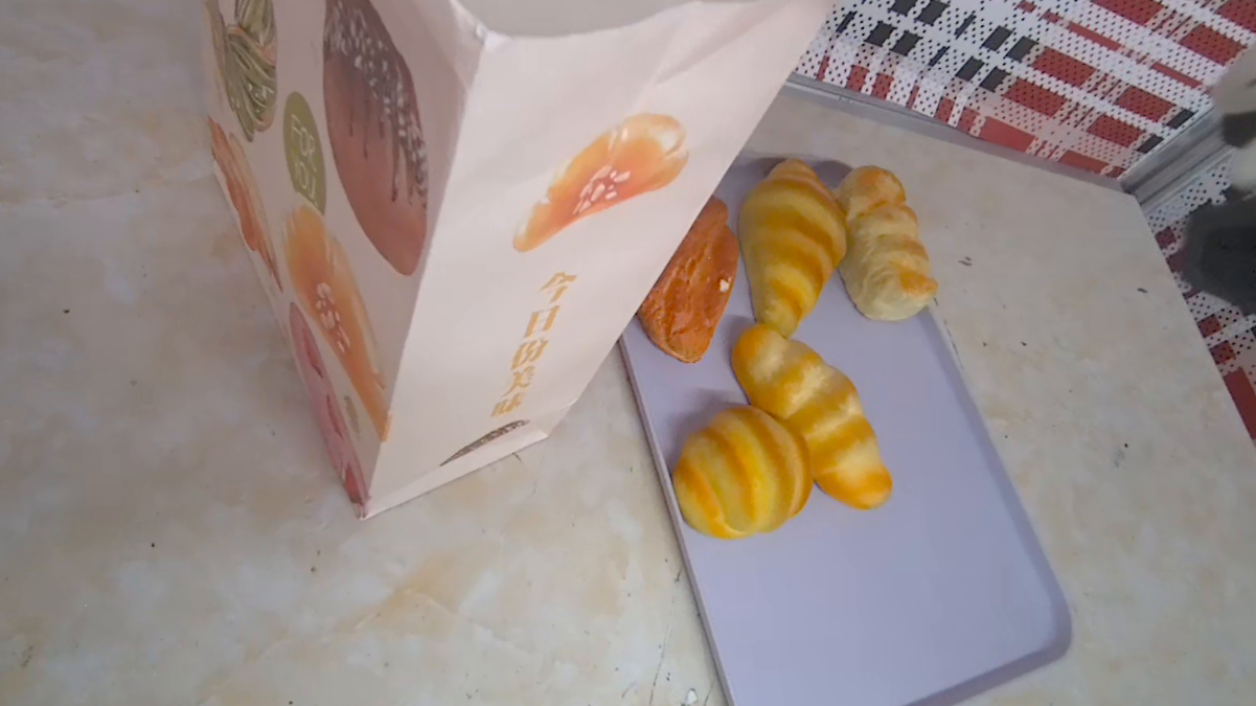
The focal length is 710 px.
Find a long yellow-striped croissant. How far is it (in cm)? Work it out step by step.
Pixel: (884, 268)
Edge pixels: (854, 170), (900, 319)
Apparent span = sqrt((900 - 854)^2 + (319 - 170)^2) = 156 px
Actual span: about 11.3 cm
Depth = focal length * actual span / apparent span = 710 * 11.3 / 156 = 51.4 cm
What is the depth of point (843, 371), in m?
0.499
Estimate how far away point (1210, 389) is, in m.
0.664
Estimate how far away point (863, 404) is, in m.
0.493
